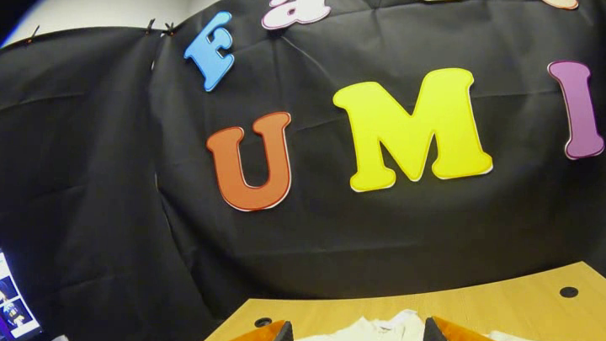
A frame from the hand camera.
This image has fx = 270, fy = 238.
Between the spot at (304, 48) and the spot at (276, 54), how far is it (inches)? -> roughly 3.7in
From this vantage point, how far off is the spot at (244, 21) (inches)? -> roughly 31.8in
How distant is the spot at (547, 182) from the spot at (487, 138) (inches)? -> roughly 7.9in
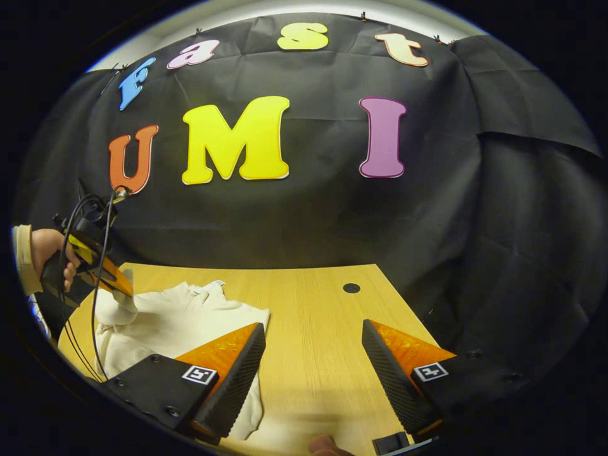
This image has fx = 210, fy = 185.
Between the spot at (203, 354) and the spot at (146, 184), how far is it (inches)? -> roughly 30.7in
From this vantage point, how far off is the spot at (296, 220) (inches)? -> roughly 26.2in
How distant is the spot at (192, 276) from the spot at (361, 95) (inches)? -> roughly 37.2in
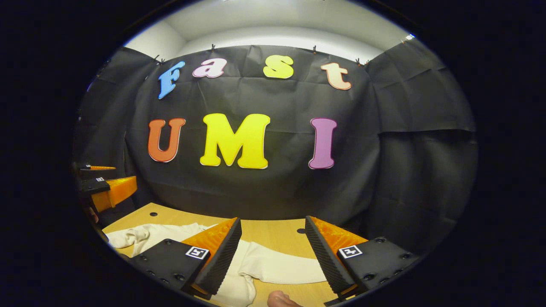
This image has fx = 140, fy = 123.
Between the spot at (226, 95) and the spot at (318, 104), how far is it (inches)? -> roughly 21.6in
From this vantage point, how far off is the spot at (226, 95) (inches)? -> roughly 27.1in
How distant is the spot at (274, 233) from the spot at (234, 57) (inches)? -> roughly 51.2in
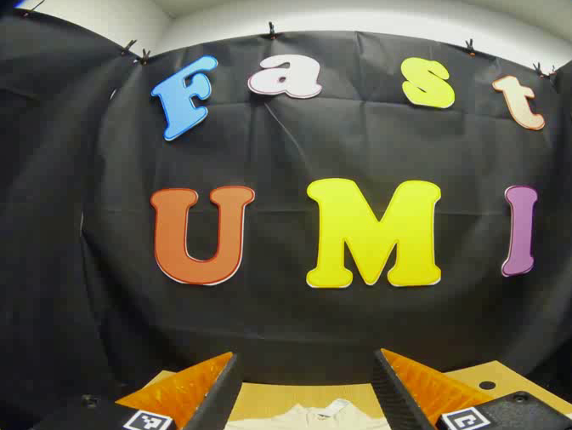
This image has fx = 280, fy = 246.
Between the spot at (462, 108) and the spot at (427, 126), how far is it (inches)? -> roughly 7.3in
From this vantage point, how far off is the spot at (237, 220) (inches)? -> roughly 27.0in
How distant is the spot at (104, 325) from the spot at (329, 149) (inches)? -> roughly 35.4in
